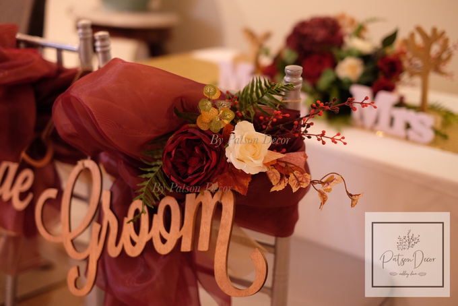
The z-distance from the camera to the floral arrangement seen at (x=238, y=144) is 84 cm.
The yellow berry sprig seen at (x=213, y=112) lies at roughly 86 cm from the camera.
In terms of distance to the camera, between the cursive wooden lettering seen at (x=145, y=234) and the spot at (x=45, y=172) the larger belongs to the spot at (x=45, y=172).
